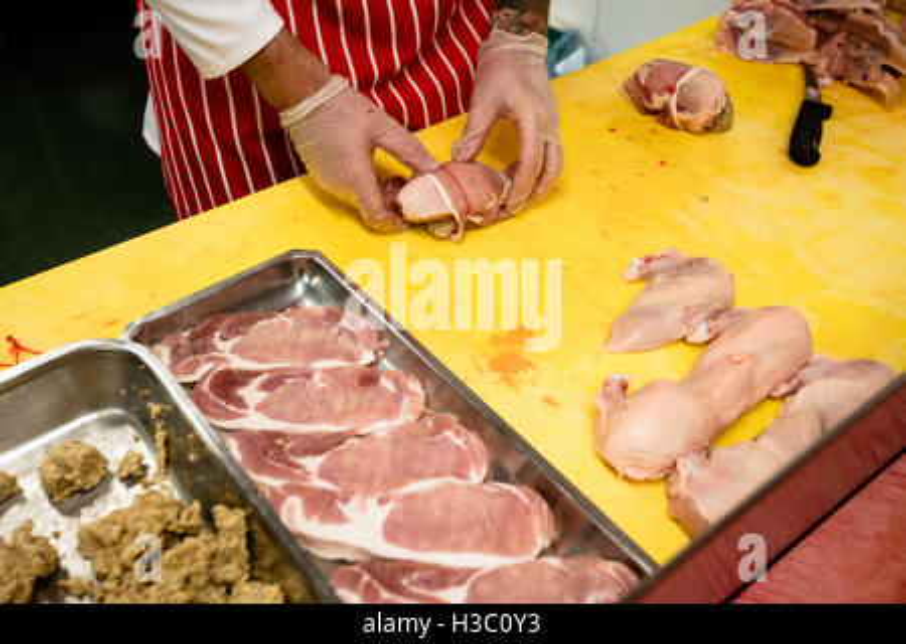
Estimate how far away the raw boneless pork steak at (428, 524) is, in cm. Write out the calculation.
Edge pixels: (281, 520), (555, 520)
Physical size ≈ 20.6 cm
Size in the image = 555 - 281 = 274 px
Focal length ≈ 1090 px
Distance = focal length * physical size / size in the image = 1090 * 20.6 / 274 = 81.9 cm
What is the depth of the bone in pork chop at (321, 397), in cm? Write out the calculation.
Edge pixels: (192, 400), (426, 400)
Physical size ≈ 19.4 cm
Size in the image = 426 - 192 = 234 px
Distance = focal length * physical size / size in the image = 1090 * 19.4 / 234 = 90.4 cm
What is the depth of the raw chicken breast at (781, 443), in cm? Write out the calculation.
Edge pixels: (670, 517), (872, 359)
Physical size ≈ 20.2 cm
Size in the image = sqrt((872 - 670)^2 + (517 - 359)^2) = 256 px
Distance = focal length * physical size / size in the image = 1090 * 20.2 / 256 = 86.0 cm
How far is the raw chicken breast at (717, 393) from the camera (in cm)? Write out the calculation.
Edge pixels: (595, 447), (812, 342)
Physical size ≈ 19.7 cm
Size in the image = sqrt((812 - 595)^2 + (447 - 342)^2) = 241 px
Distance = focal length * physical size / size in the image = 1090 * 19.7 / 241 = 89.1 cm
